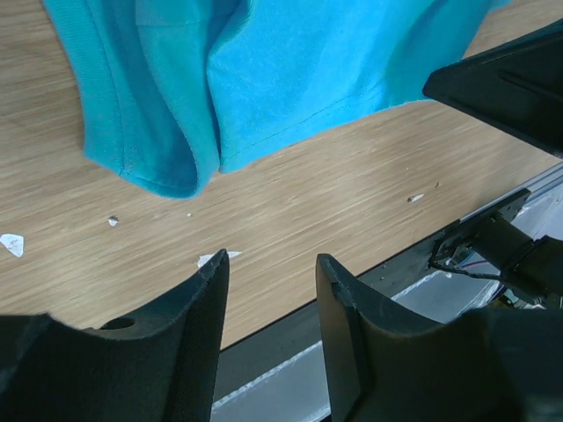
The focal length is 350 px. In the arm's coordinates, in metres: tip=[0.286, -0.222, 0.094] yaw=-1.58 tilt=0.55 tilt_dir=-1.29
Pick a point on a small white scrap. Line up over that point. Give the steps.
Small white scrap: at (12, 242)
Going straight down, the gripper lands at: (203, 162)
Gap right in the image ≈ -0.104 m
Gap up in the image ≈ -0.015 m
Image right, in the arm's axes = (cos(yaw), sin(yaw)) = (cos(-1.58), sin(-1.58)) = (-0.009, -1.000)
Image up, in the arm's axes = (-sin(yaw), cos(yaw)) = (1.000, -0.009)
Move = gap right · image right + gap up · image up = -0.104 · (-0.009, -1.000) + (-0.015) · (1.000, -0.009) = (-0.014, 0.104) m
New position = tip + move = (0.286, -0.222) + (-0.014, 0.104) = (0.272, -0.118) m
Length of the move = √((-0.014)² + 0.104²) = 0.105 m
Lined up to begin with (within 0.02 m)? 0.105 ≥ 0.02, so no
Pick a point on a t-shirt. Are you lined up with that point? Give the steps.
T-shirt: at (196, 88)
Going straight down, the gripper lands at: (203, 162)
Gap right in the image ≈ -0.003 m
Gap up in the image ≈ 0.052 m
Image right, in the arm's axes = (cos(yaw), sin(yaw)) = (cos(-1.58), sin(-1.58)) = (-0.009, -1.000)
Image up, in the arm's axes = (-sin(yaw), cos(yaw)) = (1.000, -0.009)
Move = gap right · image right + gap up · image up = -0.003 · (-0.009, -1.000) + 0.052 · (1.000, -0.009) = (0.052, 0.003) m
New position = tip + move = (0.286, -0.222) + (0.052, 0.003) = (0.338, -0.219) m
Length of the move = √(0.052² + 0.003²) = 0.052 m
Lined up (within 0.02 m)? 0.052 ≥ 0.02, so no
